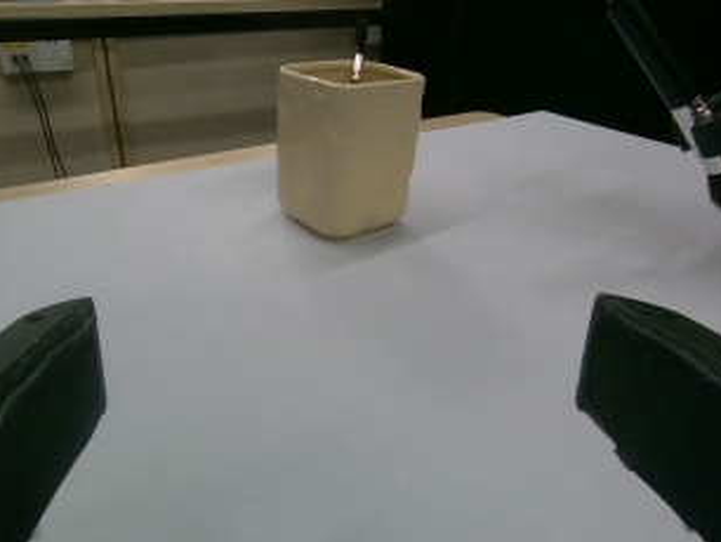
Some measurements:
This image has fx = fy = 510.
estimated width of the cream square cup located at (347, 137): 3.8 inches
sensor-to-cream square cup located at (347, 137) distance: 12.7 inches
